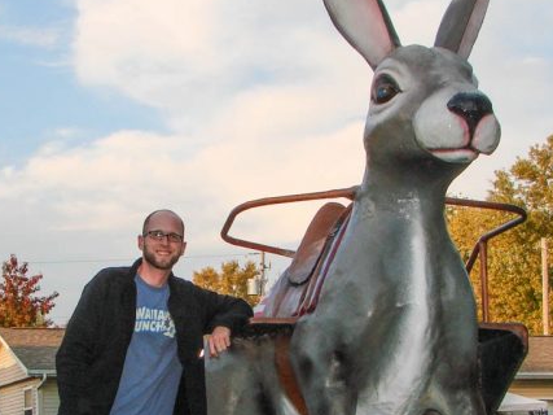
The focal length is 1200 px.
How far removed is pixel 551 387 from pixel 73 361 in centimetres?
2801

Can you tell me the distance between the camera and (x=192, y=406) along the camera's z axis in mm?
4555

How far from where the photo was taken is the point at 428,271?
4.47 metres

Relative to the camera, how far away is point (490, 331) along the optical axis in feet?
15.9

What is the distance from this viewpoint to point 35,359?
2809 centimetres

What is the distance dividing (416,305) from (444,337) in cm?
16

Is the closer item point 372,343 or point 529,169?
point 372,343

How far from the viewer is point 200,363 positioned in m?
4.62

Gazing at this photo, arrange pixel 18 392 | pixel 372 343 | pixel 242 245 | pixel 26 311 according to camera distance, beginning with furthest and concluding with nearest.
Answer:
pixel 26 311, pixel 18 392, pixel 242 245, pixel 372 343

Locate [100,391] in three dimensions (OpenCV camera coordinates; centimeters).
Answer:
(-65, 68, 440)

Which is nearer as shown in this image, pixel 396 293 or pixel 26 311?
pixel 396 293

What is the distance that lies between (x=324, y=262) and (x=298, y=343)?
402 mm

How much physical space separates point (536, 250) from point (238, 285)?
13639 millimetres

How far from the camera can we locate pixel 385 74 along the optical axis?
4.60 metres

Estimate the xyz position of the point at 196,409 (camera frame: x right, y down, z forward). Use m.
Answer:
(-0.31, 0.77, 4.56)

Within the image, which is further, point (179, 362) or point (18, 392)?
point (18, 392)

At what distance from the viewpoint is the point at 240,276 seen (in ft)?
169

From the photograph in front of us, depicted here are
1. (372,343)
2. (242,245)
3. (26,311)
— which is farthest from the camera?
(26,311)

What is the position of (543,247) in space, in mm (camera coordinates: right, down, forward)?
(8403, 1261, 38557)

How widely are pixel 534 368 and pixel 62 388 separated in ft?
89.1

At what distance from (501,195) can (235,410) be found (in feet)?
132

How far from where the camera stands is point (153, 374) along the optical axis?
14.9ft

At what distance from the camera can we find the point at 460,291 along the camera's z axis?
4.52 meters
